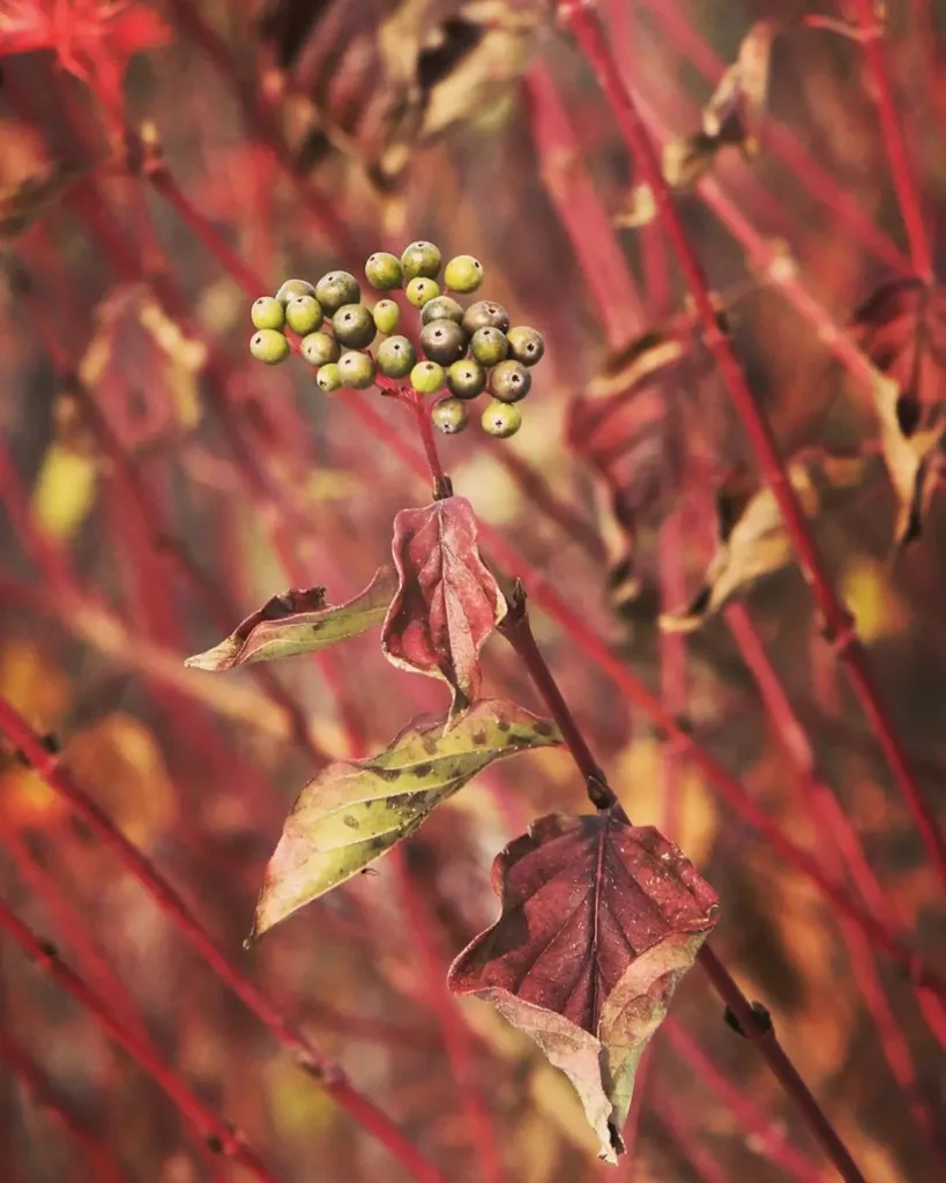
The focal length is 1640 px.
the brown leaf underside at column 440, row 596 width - 1.7 cm
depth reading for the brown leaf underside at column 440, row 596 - 26.0 cm
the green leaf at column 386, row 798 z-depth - 28.0 cm
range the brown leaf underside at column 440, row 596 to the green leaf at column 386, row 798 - 4.1 cm
